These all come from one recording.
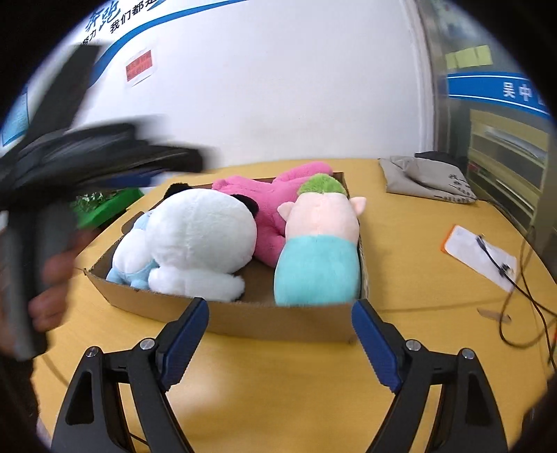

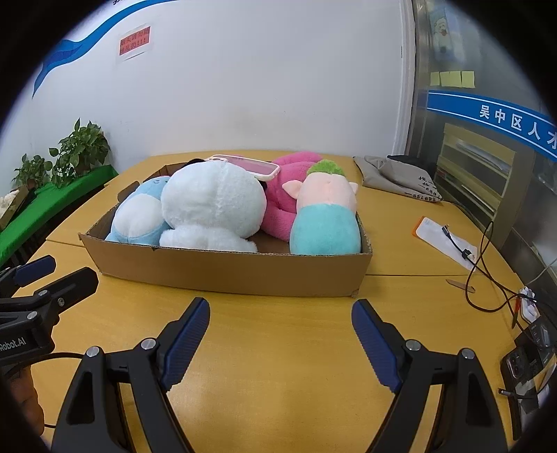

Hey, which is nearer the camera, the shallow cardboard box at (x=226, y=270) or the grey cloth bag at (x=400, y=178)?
The shallow cardboard box
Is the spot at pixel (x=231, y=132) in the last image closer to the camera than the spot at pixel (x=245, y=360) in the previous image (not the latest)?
No
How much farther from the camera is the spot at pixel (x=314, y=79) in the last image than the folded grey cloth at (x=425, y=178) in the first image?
24.8 centimetres
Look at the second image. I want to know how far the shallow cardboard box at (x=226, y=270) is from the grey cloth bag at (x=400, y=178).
Approximately 64.8 centimetres
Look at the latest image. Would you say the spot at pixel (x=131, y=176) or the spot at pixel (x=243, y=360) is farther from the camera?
The spot at pixel (x=131, y=176)
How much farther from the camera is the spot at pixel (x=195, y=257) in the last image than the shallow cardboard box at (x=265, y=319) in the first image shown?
3.3 centimetres
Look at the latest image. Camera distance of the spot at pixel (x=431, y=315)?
Approximately 24.9 centimetres
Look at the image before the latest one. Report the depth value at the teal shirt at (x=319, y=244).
Approximately 21.3 centimetres
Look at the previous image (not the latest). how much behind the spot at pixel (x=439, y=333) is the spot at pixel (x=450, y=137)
Approximately 44.2 centimetres
